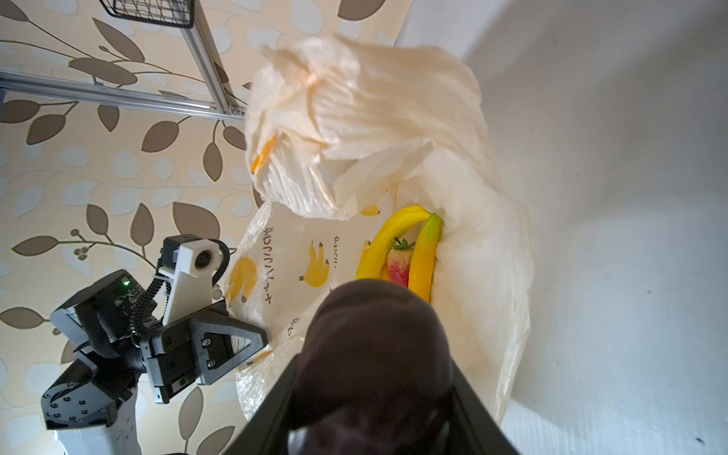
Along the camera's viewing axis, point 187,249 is 25.4 centimeters out.
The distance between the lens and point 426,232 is 33.6 centimeters.
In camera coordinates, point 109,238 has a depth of 68.6 centimeters.
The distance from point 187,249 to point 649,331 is 35.5 centimeters.
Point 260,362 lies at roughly 26.4 centimeters from the camera.
